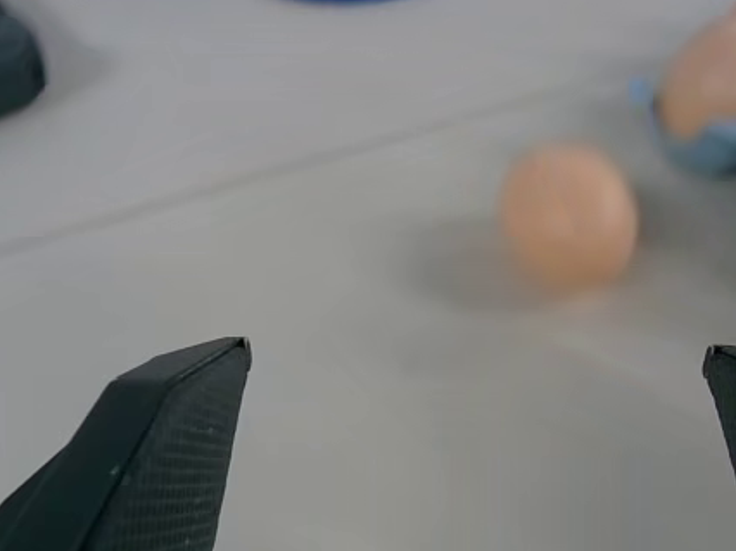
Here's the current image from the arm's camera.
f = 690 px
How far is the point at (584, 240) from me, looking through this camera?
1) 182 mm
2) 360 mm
1
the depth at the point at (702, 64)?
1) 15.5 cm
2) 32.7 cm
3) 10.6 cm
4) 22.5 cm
4
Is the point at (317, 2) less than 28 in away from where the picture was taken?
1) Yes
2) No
1
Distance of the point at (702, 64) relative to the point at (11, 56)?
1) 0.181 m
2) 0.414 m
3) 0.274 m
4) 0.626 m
3
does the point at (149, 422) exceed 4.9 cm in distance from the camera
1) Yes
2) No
1
